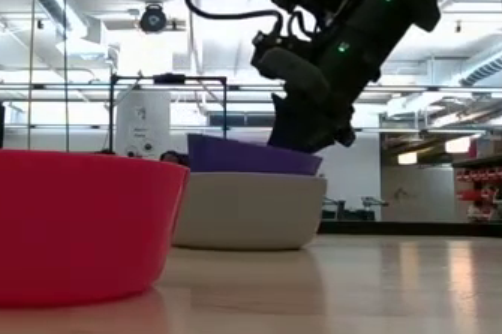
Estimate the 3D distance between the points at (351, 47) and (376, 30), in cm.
2.6
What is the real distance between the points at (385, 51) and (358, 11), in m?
0.044
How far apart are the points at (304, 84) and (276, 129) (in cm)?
8.9
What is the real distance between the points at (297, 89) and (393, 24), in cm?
12.8
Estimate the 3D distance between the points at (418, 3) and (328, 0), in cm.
7.7
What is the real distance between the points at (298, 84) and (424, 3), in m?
0.154
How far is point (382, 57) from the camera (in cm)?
44.3
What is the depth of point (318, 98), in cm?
37.7
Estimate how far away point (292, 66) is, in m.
0.383
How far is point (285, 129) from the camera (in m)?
0.458
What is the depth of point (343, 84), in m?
0.436
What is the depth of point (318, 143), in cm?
46.2
